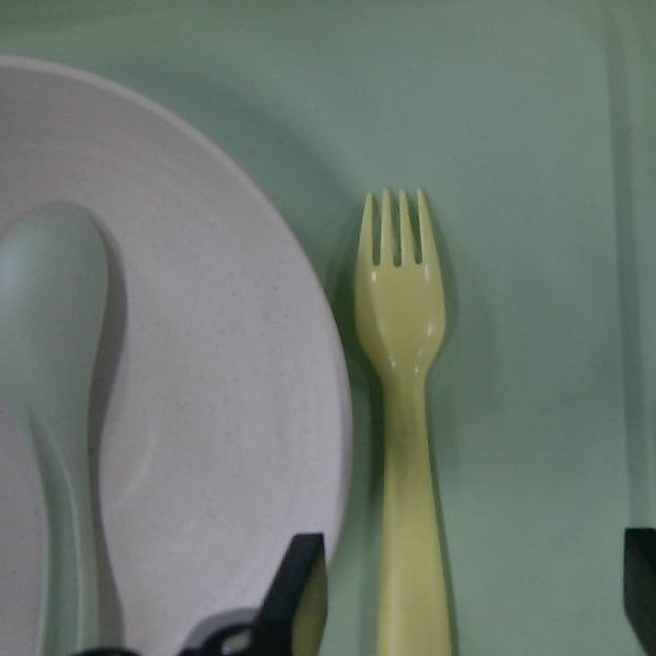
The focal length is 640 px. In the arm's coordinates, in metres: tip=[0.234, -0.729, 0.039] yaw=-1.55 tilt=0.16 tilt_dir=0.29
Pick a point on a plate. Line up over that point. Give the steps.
Plate: at (220, 416)
Going straight down, the gripper lands at: (470, 525)
Offset right in the image ≈ -0.075 m
Offset up in the image ≈ 0.035 m
Image right, in the arm's axes = (cos(yaw), sin(yaw)) = (cos(-1.55), sin(-1.55)) = (0.021, -1.000)
Image up, in the arm's axes = (-sin(yaw), cos(yaw)) = (1.000, 0.021)
Move = offset right * image right + offset up * image up = -0.075 * (0.021, -1.000) + 0.035 * (1.000, 0.021) = (0.033, 0.076) m
Target = tip + move = (0.234, -0.729) + (0.033, 0.076) = (0.267, -0.653) m
Length of the move = sqrt(0.033^2 + 0.076^2) = 0.083 m
Already lined up (within 0.02 m)? 0.083 >= 0.02, so no
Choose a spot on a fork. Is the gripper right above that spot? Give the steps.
Fork: at (399, 287)
Going straight down, the gripper lands at: (470, 525)
Offset right in the image ≈ -0.020 m
Offset up in the image ≈ 0.071 m
Image right, in the arm's axes = (cos(yaw), sin(yaw)) = (cos(-1.55), sin(-1.55)) = (0.021, -1.000)
Image up, in the arm's axes = (-sin(yaw), cos(yaw)) = (1.000, 0.021)
Move = offset right * image right + offset up * image up = -0.020 * (0.021, -1.000) + 0.071 * (1.000, 0.021) = (0.071, 0.021) m
Target = tip + move = (0.234, -0.729) + (0.071, 0.021) = (0.305, -0.708) m
Length of the move = sqrt(0.071^2 + 0.021^2) = 0.074 m
Lined up (within 0.02 m)? 0.074 >= 0.02, so no
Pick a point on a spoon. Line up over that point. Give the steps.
Spoon: at (47, 276)
Going straight down, the gripper lands at: (470, 525)
Offset right in the image ≈ -0.125 m
Offset up in the image ≈ 0.078 m
Image right, in the arm's axes = (cos(yaw), sin(yaw)) = (cos(-1.55), sin(-1.55)) = (0.021, -1.000)
Image up, in the arm's axes = (-sin(yaw), cos(yaw)) = (1.000, 0.021)
Move = offset right * image right + offset up * image up = -0.125 * (0.021, -1.000) + 0.078 * (1.000, 0.021) = (0.075, 0.127) m
Target = tip + move = (0.234, -0.729) + (0.075, 0.127) = (0.309, -0.602) m
Length of the move = sqrt(0.075^2 + 0.127^2) = 0.147 m
Already lined up (within 0.02 m)? 0.147 >= 0.02, so no
